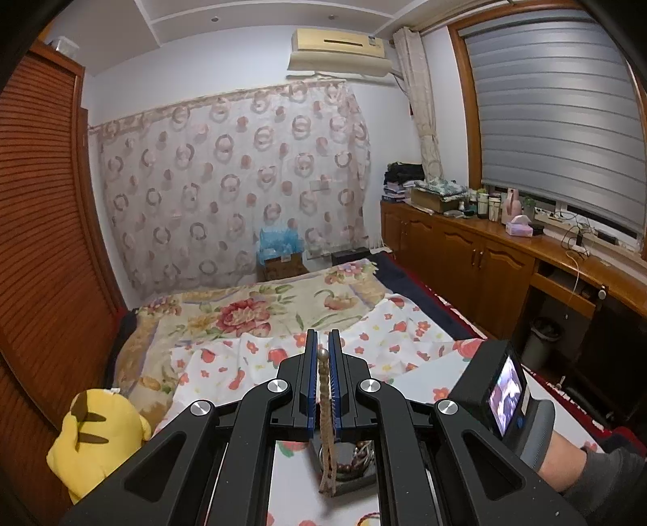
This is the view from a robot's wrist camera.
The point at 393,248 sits 2258 millimeters from the camera.
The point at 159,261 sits 1769 millimeters from the camera.
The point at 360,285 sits 1294 millimeters from the camera.
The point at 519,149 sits 1141 millimeters from the camera.
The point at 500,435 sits 115 millimeters from the camera.
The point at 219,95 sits 1442 millimeters from the camera.
